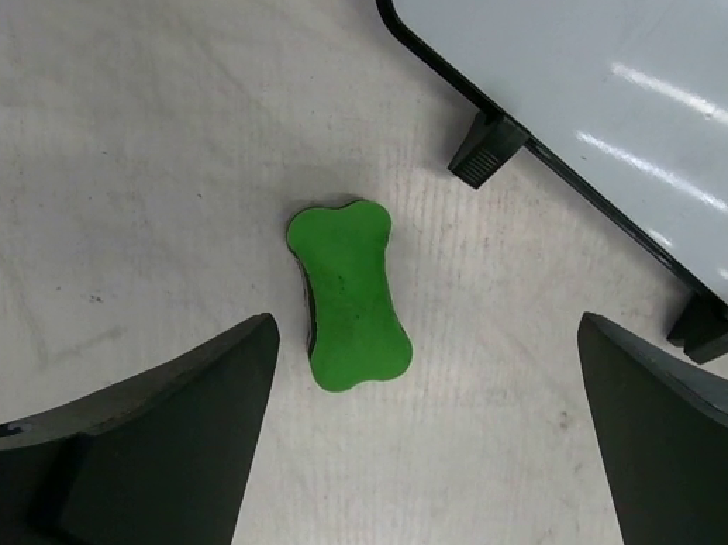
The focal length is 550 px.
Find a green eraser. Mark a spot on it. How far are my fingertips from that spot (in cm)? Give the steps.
Where the fingertips would meet: at (426, 327), depth ≈ 14.9 cm
Green eraser: at (359, 340), depth ≈ 21.2 cm
Ahead = object depth - fingertip depth = 21.2 - 14.9 = 6.3 cm
Right of the fingertips ≈ -2.6 cm
Down from the fingertips ≈ 1.2 cm
Straight-line distance = √(ahead² + right² + down²) = √(6.3² + (-2.6)² + 1.2²) = 6.9 cm
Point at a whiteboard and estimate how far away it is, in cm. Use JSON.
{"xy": [690, 58], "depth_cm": 18.2}
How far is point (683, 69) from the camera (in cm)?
18.5
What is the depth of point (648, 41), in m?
0.180
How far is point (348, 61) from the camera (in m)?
0.209
